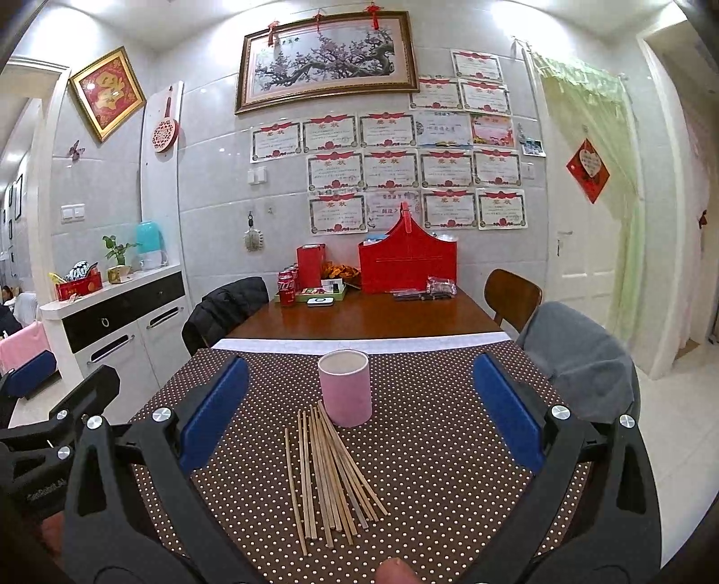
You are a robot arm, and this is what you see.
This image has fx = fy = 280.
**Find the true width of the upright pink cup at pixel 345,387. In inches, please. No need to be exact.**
around 3 inches

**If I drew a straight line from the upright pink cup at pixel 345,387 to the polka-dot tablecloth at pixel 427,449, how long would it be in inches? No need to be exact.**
around 6 inches

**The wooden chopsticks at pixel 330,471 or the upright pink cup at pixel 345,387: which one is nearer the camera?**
the wooden chopsticks

